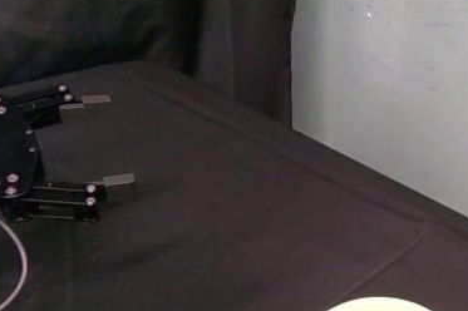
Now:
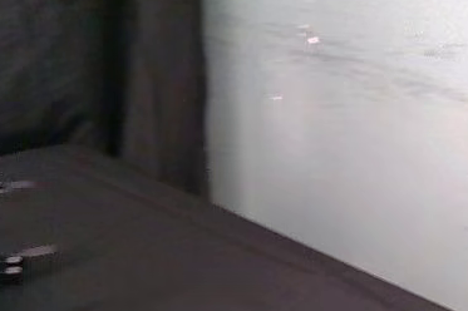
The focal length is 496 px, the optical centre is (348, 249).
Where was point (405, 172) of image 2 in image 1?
out of view
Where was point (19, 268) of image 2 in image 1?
[95, 199]
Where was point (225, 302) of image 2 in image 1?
[317, 249]
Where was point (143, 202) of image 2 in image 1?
[224, 127]
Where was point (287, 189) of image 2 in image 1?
[373, 121]
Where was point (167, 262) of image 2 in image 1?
[251, 197]
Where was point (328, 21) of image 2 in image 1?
out of view
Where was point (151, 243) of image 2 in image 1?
[233, 175]
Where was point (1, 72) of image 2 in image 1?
out of view
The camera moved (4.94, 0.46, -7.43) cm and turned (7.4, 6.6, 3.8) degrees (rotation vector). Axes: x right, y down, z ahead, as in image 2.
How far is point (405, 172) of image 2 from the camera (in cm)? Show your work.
Match in image 1: out of view, so can't triangulate
Depth by eye: about 78.6 cm
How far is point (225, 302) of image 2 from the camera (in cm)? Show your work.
Match in image 1: (317, 249)
Lens distortion: small
Corrected for the turn = (317, 249) rotated by (-7.4, -6.6, -3.8) degrees = (261, 318)
Disparity in x = 261 - 225 = 36 px
Pixels from centre = 261 - 348 = -87 px
Depth = (focal length * move right - pixels from centre * move ahead) / disparity = (496 * 4.94 - (-87) * (-7.43)) / 36 = (2450.24 - 646.41) / 36 = 1803.83 / 36 = 50.1 cm
